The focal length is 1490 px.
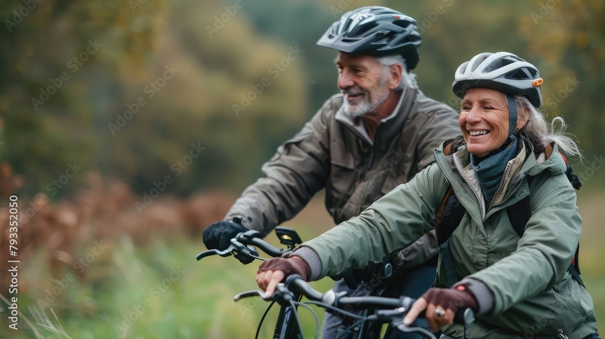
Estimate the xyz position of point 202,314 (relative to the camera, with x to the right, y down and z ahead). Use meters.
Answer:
(-1.05, 1.53, 15.72)

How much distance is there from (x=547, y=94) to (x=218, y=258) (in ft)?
15.1

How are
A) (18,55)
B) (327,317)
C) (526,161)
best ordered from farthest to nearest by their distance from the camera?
(18,55), (327,317), (526,161)

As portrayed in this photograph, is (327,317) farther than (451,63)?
No

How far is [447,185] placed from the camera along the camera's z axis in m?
6.44

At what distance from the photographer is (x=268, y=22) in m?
23.3

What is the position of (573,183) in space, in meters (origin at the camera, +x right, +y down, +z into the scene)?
(1.15, 0.06, 6.30)

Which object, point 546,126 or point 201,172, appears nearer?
point 546,126

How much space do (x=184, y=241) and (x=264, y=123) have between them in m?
3.50

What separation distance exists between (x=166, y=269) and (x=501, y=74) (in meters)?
12.9

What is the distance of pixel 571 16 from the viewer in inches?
648

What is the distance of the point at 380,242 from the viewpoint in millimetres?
6309

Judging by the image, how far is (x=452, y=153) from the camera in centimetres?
652

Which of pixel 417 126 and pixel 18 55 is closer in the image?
pixel 417 126

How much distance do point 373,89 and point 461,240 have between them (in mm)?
2585

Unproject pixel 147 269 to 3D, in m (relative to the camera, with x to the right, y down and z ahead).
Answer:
(-1.89, 1.22, 18.22)

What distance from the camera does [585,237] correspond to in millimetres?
19672

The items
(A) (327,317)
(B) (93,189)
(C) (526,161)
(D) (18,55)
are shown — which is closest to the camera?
(C) (526,161)

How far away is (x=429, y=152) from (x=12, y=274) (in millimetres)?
5920

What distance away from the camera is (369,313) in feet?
23.6

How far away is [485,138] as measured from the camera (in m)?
6.29

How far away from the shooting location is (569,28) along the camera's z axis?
16.6 metres

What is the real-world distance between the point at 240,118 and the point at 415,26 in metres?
14.1
